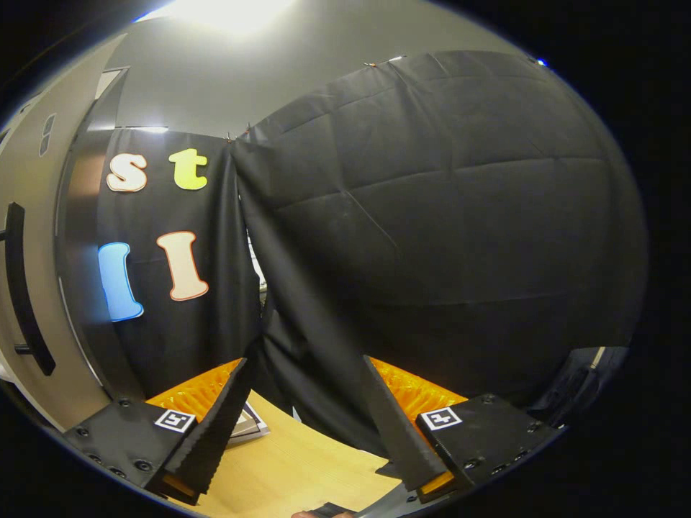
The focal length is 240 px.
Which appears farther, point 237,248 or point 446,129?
point 237,248

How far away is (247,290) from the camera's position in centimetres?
92.4

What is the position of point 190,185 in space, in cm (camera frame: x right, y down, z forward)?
(-68.8, -39.6, 81.4)

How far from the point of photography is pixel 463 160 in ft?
1.56

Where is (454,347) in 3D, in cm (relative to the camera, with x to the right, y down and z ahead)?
(29.5, 25.2, 51.0)

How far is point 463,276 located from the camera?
499 mm

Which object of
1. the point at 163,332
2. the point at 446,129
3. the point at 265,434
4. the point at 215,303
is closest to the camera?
the point at 265,434

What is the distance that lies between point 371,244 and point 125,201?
89.4 centimetres

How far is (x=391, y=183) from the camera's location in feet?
1.91

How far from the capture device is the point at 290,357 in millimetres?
854

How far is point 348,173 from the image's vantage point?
0.65m

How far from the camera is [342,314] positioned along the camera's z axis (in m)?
0.70

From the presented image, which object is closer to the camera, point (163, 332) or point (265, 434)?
point (265, 434)

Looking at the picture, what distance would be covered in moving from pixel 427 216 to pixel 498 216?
0.18m

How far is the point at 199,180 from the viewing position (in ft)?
2.83

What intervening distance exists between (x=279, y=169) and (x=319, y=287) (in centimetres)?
53.4

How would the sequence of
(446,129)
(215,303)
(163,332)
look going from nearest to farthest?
(446,129), (163,332), (215,303)

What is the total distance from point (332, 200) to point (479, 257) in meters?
0.46

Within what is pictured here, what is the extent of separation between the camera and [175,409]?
58 millimetres

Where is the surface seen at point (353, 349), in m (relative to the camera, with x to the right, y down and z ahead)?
(0.036, 0.328, 0.685)

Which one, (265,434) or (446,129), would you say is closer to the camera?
(265,434)

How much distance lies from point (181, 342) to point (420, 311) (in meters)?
0.82

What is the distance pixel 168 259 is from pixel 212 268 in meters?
0.21
